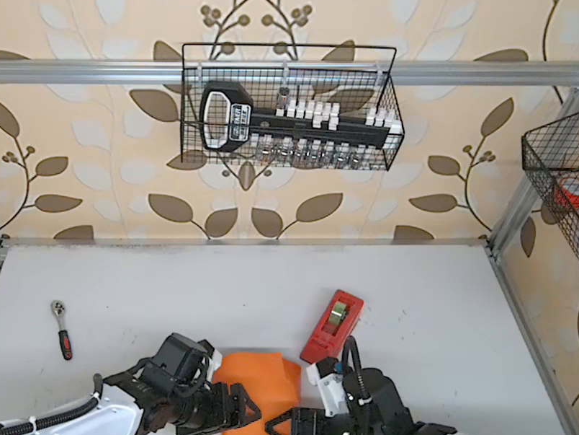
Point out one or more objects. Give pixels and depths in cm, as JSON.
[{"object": "red cap in basket", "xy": [572, 195], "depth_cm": 81.9}, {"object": "black socket set holder", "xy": [229, 121], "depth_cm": 85.7}, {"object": "small red-handled ratchet wrench", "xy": [57, 307], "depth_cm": 109.7}]
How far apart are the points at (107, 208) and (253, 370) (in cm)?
51.8
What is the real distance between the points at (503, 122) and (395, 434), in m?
0.694
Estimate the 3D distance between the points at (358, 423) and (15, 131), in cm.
83.4
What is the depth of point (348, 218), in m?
1.206
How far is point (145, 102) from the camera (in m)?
0.988
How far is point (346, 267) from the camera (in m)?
1.204
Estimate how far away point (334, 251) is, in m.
1.209
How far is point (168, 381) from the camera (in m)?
0.699
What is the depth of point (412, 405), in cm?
97.5
